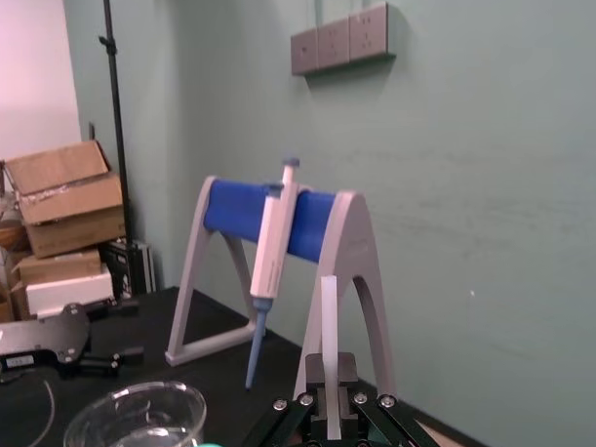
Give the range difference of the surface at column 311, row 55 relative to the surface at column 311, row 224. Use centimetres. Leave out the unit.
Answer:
44.7
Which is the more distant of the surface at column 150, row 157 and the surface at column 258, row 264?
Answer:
surface at column 150, row 157
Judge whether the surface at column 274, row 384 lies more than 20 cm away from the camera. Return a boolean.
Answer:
true
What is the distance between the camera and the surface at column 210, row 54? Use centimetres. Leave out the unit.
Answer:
117.9
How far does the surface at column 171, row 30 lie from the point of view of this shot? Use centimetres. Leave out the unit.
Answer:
133.8
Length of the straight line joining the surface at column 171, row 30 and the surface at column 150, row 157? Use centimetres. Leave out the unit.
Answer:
51.4
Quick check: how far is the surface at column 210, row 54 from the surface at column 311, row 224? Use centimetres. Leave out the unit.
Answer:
98.8
